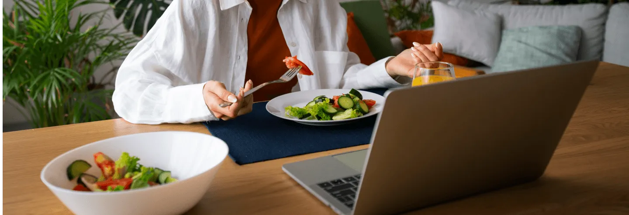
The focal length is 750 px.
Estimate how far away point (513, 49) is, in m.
3.541
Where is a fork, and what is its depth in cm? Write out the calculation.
Pixel: (280, 80)
Endpoints: (219, 105), (301, 69)
Span in the image = sqrt((301 - 219)**2 + (105 - 69)**2) = 90 px
Real span ~ 20.0 cm
Depth = focal length * real span / span in the image = 750 * 20.0 / 90 = 166.7 cm
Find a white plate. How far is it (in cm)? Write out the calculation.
Pixel: (311, 95)
Endpoints: (267, 105), (384, 102)
Span in the image = sqrt((384 - 267)**2 + (105 - 102)**2) = 117 px
Real span ~ 27.3 cm
Depth = focal length * real span / span in the image = 750 * 27.3 / 117 = 175.0 cm
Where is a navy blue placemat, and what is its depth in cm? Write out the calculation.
Pixel: (285, 135)
Endpoints: (212, 134), (371, 131)
Span in the image = sqrt((371 - 212)**2 + (134 - 131)**2) = 159 px
Real span ~ 32.1 cm
Depth = focal length * real span / span in the image = 750 * 32.1 / 159 = 151.4 cm
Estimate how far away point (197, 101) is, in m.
1.561
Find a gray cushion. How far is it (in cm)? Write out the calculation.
Pixel: (537, 47)
Endpoints: (495, 56), (580, 38)
Span in the image = sqrt((580 - 495)**2 + (56 - 38)**2) = 87 px
Real span ~ 40.5 cm
Depth = focal length * real span / span in the image = 750 * 40.5 / 87 = 349.1 cm
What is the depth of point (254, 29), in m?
2.134
